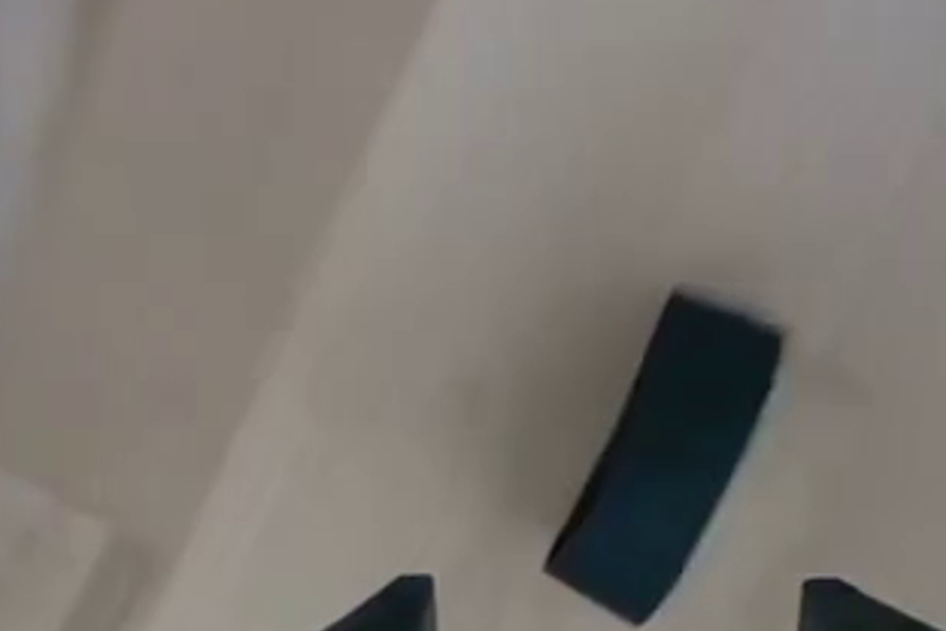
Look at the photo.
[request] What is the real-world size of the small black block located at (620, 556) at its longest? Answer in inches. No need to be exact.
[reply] About 2 inches.
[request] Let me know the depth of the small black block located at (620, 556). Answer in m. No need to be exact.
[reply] About 0.16 meters.
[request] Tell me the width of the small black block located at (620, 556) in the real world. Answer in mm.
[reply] About 20 millimeters.
